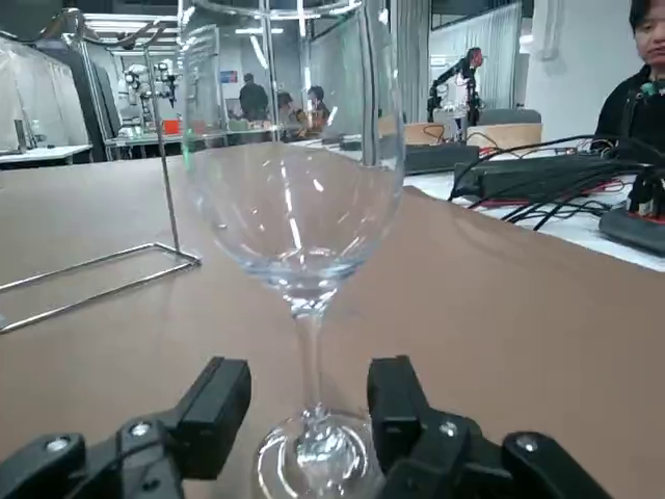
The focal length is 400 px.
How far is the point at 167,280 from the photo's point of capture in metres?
0.43

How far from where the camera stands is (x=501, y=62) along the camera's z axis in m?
4.57

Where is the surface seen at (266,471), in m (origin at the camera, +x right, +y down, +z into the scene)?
(-0.033, 0.104, 0.190)

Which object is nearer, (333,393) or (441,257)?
(333,393)

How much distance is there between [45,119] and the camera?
4.00 meters

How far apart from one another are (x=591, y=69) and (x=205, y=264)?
4342mm

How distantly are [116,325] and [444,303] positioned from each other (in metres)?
0.28

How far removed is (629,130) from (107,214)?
1215mm

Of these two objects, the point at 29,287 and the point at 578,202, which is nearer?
the point at 29,287

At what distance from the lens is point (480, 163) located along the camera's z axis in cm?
73.0

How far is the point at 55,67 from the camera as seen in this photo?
14.910 ft

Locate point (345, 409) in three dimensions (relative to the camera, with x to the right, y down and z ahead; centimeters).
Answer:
(0.6, 8.9, 23.0)

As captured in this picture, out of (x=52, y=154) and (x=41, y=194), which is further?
(x=52, y=154)

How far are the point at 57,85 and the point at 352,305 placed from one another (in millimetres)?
5536

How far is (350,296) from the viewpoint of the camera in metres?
0.37

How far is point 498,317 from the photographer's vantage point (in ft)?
1.04

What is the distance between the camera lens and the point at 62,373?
274mm
